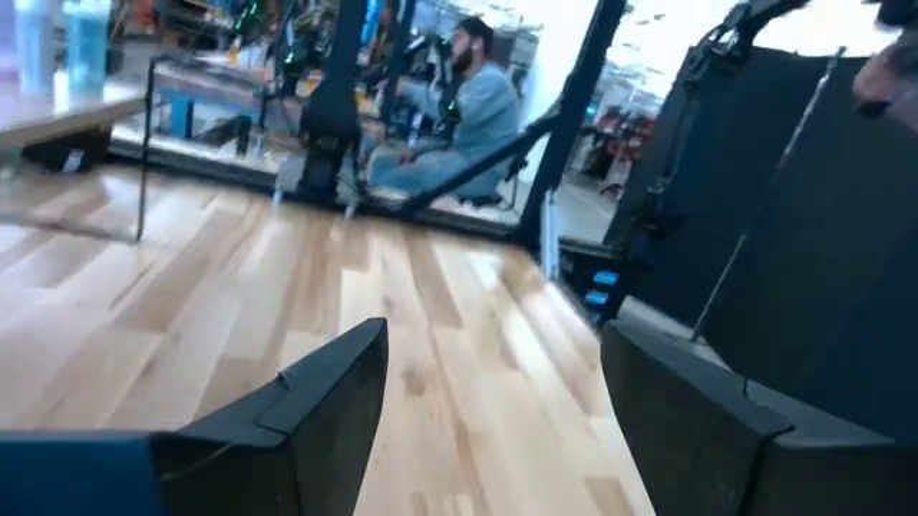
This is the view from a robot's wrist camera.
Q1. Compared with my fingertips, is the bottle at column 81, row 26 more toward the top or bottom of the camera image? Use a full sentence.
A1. The bottle at column 81, row 26 is nearer the top of the camera image than the fingertips.

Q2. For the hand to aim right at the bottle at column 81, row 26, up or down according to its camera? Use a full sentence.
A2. Head up to aim at the bottle at column 81, row 26.

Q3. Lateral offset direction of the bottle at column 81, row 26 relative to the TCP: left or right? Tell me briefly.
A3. My answer: left.

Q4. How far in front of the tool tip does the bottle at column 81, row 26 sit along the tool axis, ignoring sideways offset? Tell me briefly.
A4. 296 millimetres from the fingertips.

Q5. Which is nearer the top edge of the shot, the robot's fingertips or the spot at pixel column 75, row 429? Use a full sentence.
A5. The robot's fingertips are closer to the top edge than the spot at pixel column 75, row 429.

